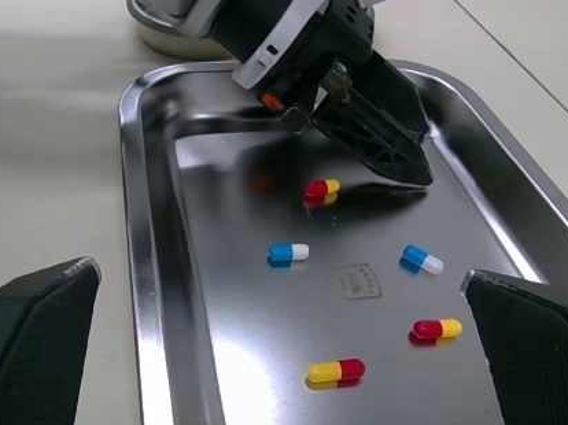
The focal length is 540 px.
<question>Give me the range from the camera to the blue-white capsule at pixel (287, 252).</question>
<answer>0.240 metres</answer>
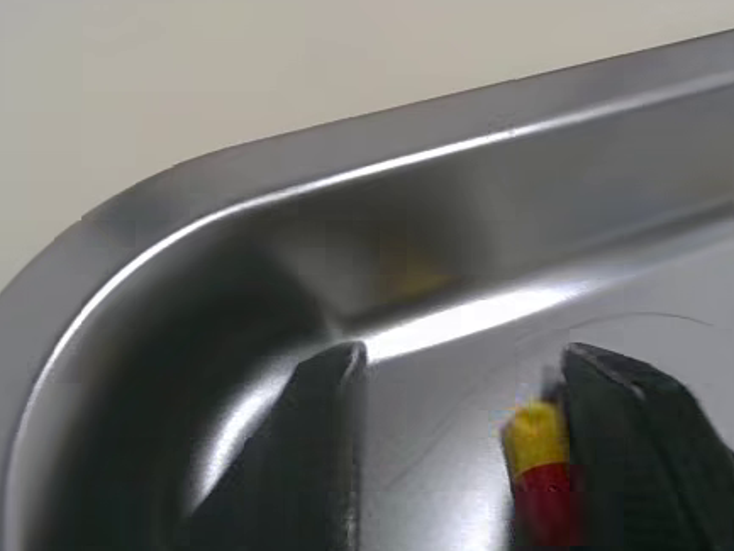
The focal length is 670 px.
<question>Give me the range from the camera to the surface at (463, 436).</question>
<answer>0.097 metres</answer>
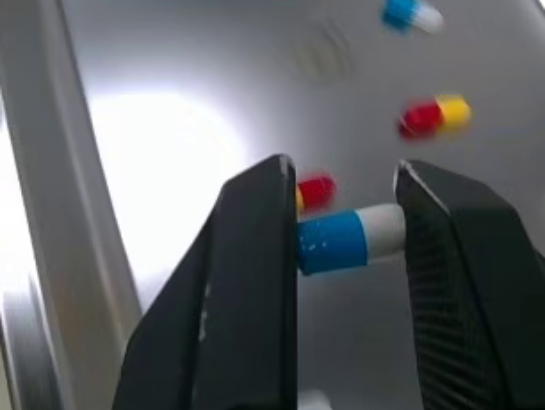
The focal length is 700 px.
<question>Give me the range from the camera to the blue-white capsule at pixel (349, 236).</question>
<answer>0.093 metres</answer>
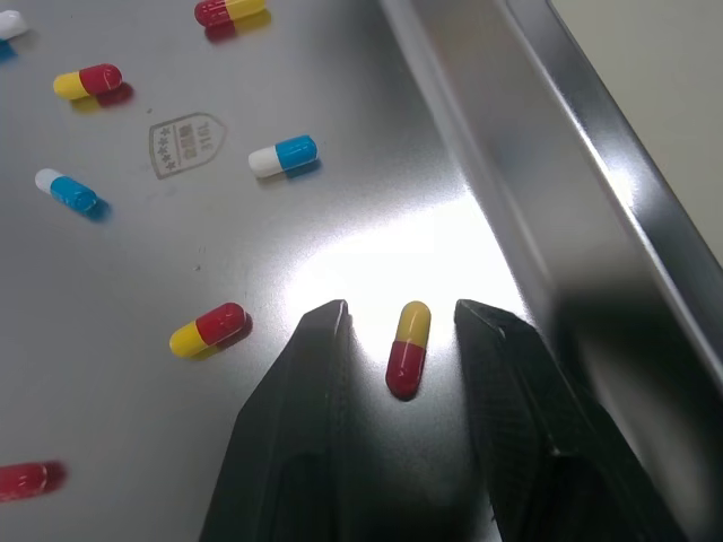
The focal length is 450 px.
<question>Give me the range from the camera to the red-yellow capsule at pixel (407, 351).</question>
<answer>0.096 metres</answer>
